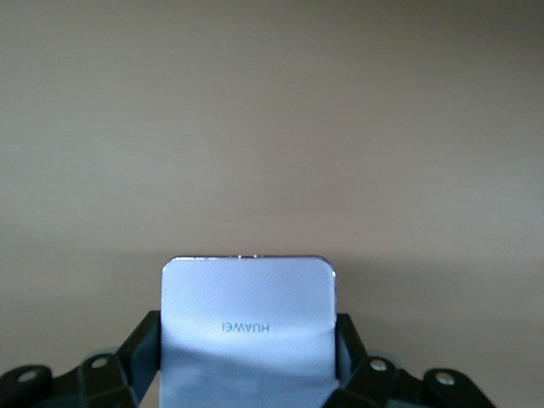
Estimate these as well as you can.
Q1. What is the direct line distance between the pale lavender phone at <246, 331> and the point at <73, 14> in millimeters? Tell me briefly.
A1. The distance is about 250mm.

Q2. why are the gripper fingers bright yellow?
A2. they're not yellow, they're black

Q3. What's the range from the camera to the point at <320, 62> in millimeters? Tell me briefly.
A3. The depth is 242mm.

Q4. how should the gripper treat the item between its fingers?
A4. grip gently, don't drop or scratch it

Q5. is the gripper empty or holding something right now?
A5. holding something

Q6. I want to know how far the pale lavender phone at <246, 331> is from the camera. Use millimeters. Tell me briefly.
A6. The camera is 138mm from the pale lavender phone at <246, 331>.

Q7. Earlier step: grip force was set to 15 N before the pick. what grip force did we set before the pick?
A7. The grip force was set to 15 N.

